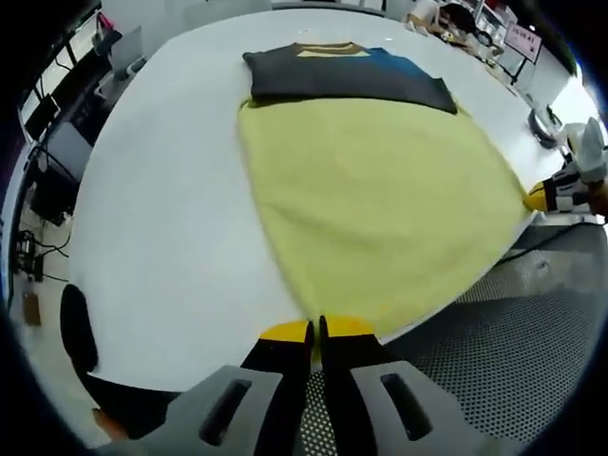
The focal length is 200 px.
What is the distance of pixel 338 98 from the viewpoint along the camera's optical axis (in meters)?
0.191

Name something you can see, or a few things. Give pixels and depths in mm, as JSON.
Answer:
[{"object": "white table", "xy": [161, 218], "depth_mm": 139}, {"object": "pale yellow cloth", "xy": [381, 200], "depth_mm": 144}, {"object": "folded dark garment", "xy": [351, 80], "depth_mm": 208}]

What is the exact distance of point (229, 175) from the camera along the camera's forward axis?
0.505 feet

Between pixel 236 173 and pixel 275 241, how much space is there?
0.069 m

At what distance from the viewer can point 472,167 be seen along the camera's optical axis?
0.566ft

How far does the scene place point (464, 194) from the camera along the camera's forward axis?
0.511ft

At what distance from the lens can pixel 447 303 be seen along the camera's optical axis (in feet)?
0.403

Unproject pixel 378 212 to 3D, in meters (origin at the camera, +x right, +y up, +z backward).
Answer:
(0.051, 0.011, -0.140)

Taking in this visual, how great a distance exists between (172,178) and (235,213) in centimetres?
8.1

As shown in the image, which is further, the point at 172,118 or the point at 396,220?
the point at 172,118

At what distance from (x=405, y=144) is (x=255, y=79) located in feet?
0.622

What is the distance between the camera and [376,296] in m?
0.121

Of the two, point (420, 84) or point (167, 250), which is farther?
point (420, 84)

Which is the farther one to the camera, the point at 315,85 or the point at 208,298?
the point at 315,85

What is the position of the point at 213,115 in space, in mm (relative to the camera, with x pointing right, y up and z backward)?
(-107, 126, -181)

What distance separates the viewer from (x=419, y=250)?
133 millimetres

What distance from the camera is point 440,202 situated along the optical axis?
14.9 centimetres

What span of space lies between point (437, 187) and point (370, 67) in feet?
0.745
